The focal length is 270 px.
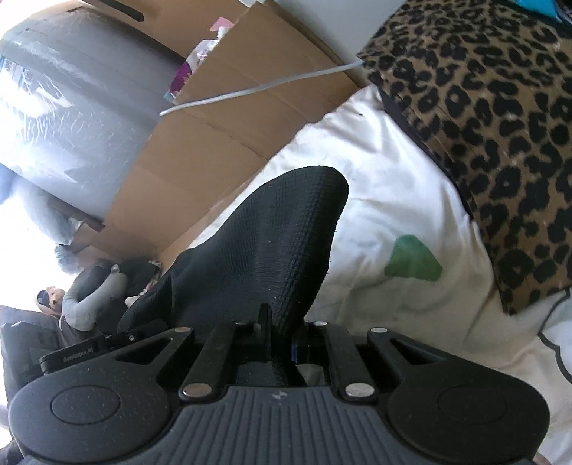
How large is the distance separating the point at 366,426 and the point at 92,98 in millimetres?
690

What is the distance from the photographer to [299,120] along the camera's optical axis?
43.6 cm

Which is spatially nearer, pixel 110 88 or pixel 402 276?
pixel 402 276

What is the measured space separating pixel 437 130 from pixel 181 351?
207 mm

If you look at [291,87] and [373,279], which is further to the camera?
[291,87]

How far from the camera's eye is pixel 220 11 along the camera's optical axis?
1.675ft

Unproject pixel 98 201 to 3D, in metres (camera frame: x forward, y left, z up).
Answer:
(0.674, 0.549, 0.098)

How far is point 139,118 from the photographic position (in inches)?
20.31

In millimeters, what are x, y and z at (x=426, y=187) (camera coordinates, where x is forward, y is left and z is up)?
(228, -129, 43)

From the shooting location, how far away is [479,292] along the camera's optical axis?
0.16 metres

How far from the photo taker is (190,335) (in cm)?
8.2

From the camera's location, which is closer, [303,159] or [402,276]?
[402,276]

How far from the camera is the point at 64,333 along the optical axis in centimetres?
64.0

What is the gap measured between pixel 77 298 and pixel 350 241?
0.92m

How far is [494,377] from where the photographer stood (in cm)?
4.8

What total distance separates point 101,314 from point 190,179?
49.0 centimetres

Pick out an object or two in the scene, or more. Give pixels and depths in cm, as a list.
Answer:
- sheet (381, 201): 26.7 cm
- leopard-print garment (499, 116): 14.0 cm

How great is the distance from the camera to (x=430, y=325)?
7.01 inches
